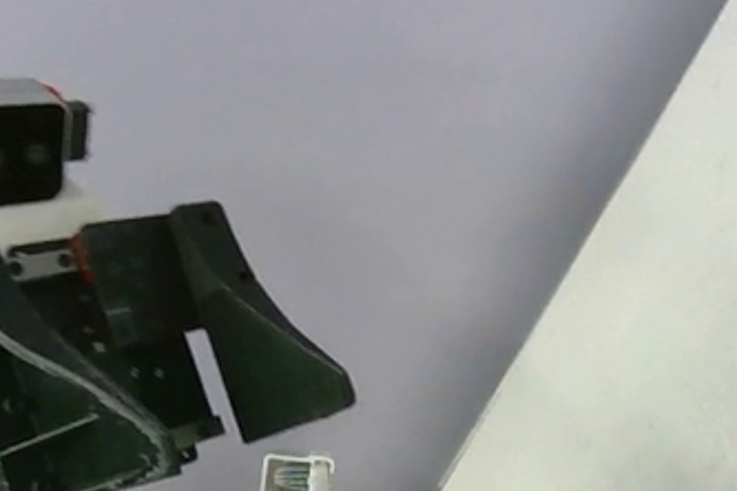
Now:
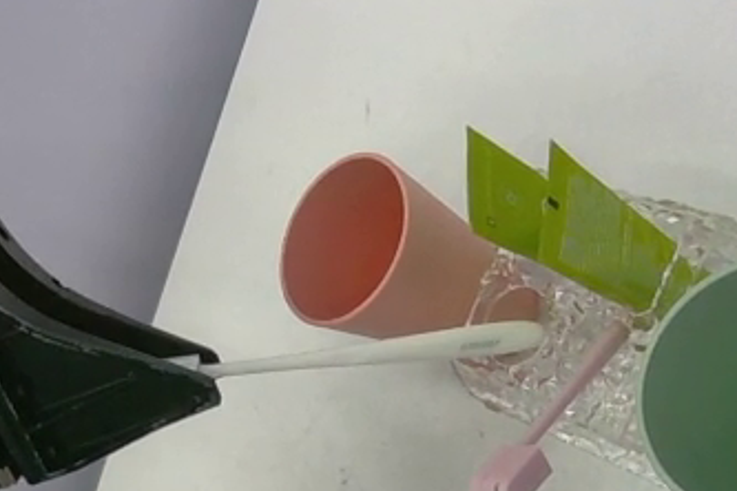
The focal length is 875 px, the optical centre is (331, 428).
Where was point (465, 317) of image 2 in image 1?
out of view
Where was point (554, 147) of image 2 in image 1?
out of view
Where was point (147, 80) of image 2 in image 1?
[595, 54]
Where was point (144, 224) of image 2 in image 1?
[558, 206]
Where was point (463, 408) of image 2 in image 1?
out of view
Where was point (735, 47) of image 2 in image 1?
out of view
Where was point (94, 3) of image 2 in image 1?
out of view
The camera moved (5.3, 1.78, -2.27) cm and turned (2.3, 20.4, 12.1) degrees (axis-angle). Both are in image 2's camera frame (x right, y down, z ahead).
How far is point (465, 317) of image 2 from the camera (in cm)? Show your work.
In image 1: out of view, so can't triangulate
Depth by eye ≈ 44.6 cm
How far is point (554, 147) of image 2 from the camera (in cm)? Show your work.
In image 1: out of view, so can't triangulate
Depth by eye ≈ 31.3 cm
